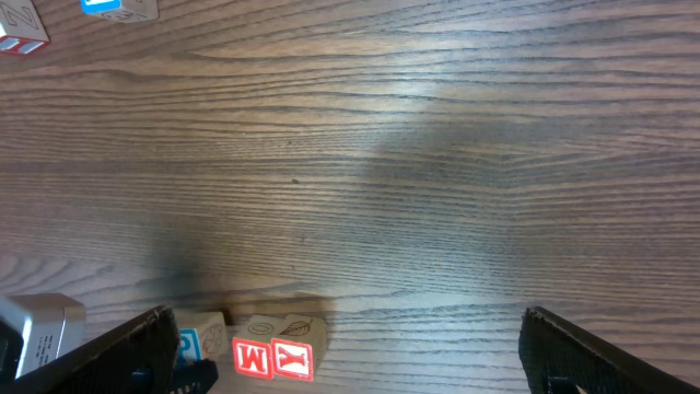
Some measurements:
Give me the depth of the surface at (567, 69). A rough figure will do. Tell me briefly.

The surface at (567, 69) sits 0.18 meters from the camera.

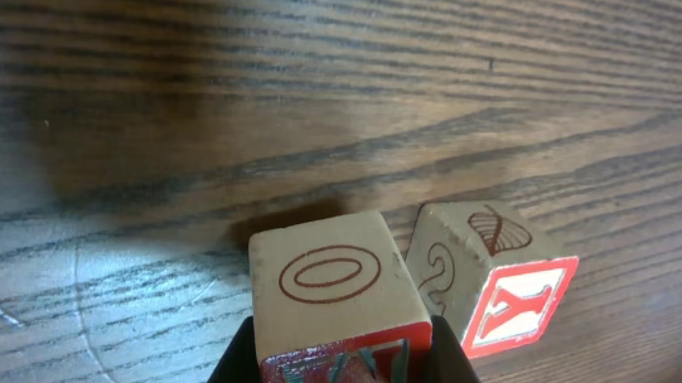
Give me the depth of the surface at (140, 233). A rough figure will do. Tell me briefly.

The surface at (140, 233) sits 0.09 meters from the camera.

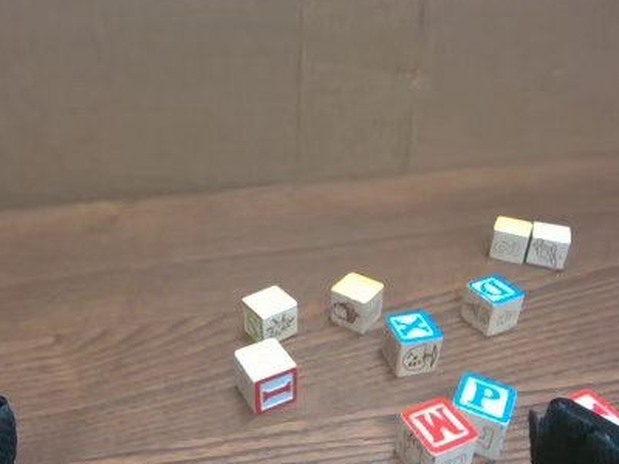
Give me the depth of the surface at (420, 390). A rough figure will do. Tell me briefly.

The surface at (420, 390) sits 0.33 meters from the camera.

